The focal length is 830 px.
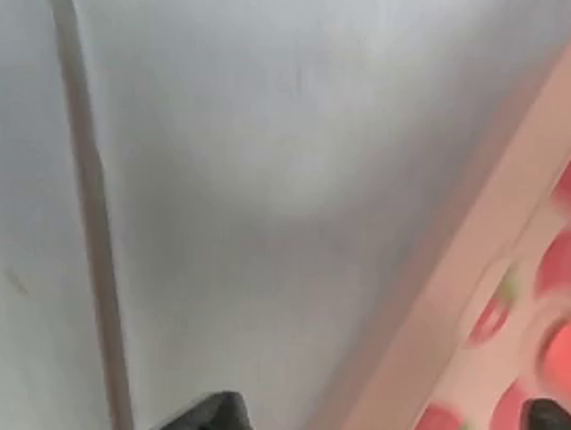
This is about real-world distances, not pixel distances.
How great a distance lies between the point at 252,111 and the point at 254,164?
14mm

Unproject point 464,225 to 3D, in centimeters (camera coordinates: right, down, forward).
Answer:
(4.0, 0.2, 18.5)

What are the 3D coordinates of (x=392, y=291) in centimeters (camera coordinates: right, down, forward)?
(2.9, 2.1, 22.7)

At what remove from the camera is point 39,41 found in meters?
0.23

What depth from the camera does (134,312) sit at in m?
0.22

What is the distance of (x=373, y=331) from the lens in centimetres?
22.0

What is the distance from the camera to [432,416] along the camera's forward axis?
7.06 inches

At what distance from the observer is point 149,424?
0.22 meters

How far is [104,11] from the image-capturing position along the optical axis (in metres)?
0.23

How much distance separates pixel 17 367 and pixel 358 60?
0.12 metres

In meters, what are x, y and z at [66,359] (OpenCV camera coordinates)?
(-0.056, 0.037, 0.221)

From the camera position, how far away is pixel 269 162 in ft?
0.76

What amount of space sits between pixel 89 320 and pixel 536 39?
147mm

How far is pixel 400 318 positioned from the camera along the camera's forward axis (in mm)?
188

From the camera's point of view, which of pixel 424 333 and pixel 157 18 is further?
pixel 157 18

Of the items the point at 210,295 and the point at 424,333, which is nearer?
the point at 424,333

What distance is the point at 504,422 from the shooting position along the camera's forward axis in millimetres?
180

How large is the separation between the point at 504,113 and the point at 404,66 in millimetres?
31

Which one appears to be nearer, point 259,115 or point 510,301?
point 510,301

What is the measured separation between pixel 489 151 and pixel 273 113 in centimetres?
6.0

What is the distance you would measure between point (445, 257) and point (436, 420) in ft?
0.12
